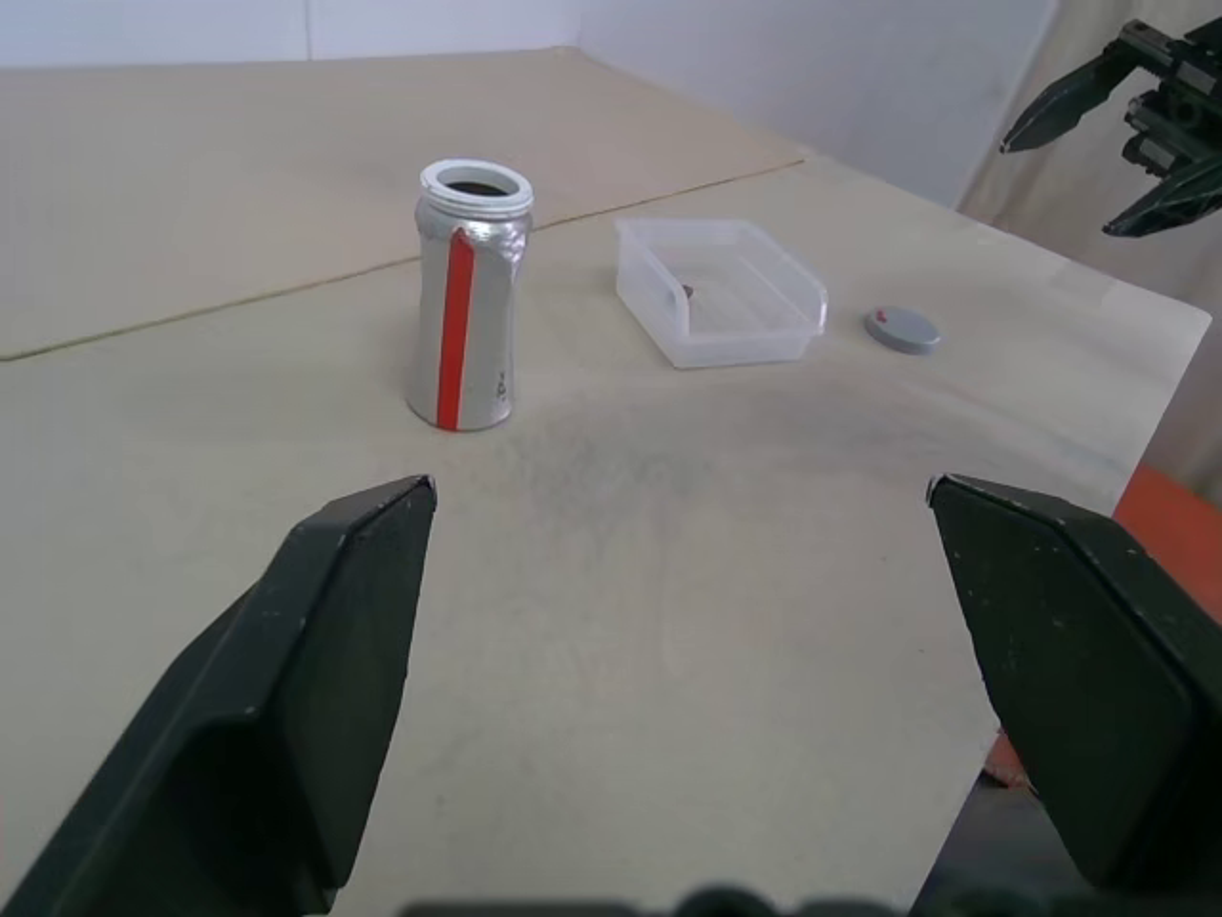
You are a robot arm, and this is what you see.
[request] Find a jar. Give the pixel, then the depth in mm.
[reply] (466, 295), 303 millimetres
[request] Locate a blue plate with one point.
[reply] not in frame
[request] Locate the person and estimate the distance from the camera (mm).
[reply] person not found
